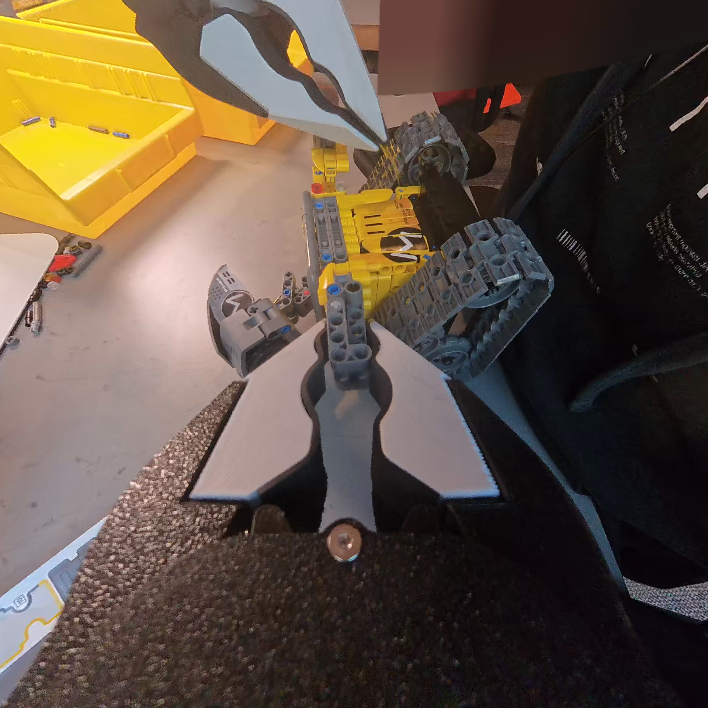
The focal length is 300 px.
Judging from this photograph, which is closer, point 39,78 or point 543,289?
point 543,289

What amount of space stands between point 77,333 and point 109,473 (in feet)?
0.440

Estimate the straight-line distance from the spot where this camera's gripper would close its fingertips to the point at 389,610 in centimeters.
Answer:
12.1

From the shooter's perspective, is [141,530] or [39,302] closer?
[141,530]

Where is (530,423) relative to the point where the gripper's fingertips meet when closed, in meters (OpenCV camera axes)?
(0.135, 0.067, 0.074)

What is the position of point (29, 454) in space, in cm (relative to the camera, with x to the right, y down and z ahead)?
(-22.3, 6.9, 20.4)

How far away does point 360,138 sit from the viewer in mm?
165

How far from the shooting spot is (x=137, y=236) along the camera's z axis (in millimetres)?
318

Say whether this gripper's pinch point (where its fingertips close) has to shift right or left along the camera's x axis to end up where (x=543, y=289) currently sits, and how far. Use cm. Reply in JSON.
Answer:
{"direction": "right", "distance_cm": 8.7}

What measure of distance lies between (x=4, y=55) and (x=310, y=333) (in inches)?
24.49

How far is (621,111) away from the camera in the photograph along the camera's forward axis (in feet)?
0.506

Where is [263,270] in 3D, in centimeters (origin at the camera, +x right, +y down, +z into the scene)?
(-9.1, -8.4, 29.8)

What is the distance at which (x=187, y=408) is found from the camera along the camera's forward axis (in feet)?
0.736

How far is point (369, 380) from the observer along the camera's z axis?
0.373 feet

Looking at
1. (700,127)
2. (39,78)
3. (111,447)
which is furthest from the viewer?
(39,78)

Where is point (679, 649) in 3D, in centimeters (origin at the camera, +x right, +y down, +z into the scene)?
(16.7, 15.1, 15.2)

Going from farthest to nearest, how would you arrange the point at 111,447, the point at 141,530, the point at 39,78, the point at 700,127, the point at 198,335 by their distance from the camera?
the point at 39,78
the point at 198,335
the point at 111,447
the point at 700,127
the point at 141,530

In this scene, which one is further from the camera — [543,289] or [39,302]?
[39,302]

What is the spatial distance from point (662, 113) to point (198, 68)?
22.9 centimetres

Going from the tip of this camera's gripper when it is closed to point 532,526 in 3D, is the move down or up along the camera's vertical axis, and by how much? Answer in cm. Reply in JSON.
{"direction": "down", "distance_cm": 4.8}

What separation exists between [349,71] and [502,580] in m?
0.203

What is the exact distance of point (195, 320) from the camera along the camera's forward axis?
0.266 meters

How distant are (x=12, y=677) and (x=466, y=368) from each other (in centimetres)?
29.5

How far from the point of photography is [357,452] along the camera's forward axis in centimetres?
21.1

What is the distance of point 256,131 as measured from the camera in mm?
400

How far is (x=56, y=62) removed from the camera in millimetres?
365

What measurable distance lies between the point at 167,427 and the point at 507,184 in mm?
322
